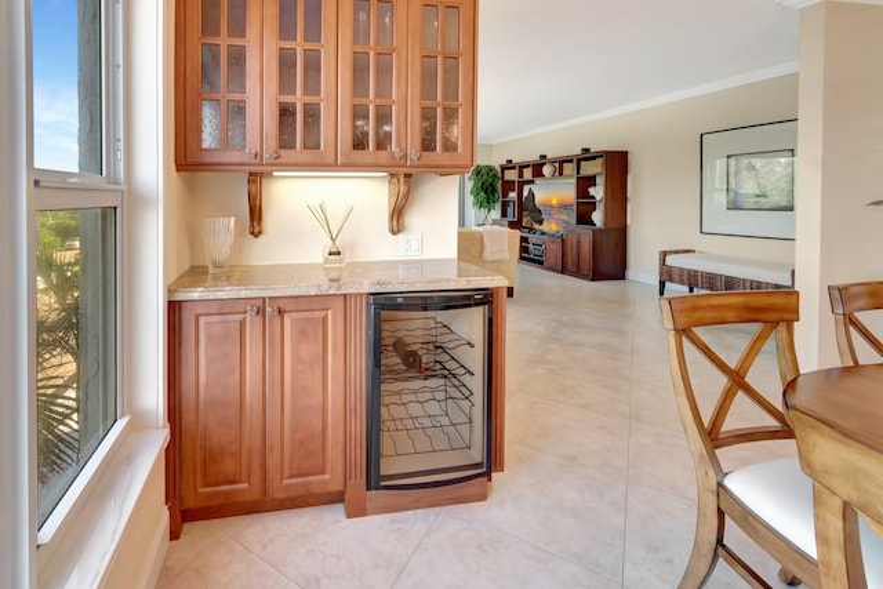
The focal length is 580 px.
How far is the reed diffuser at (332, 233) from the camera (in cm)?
267.6
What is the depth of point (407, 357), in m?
2.285
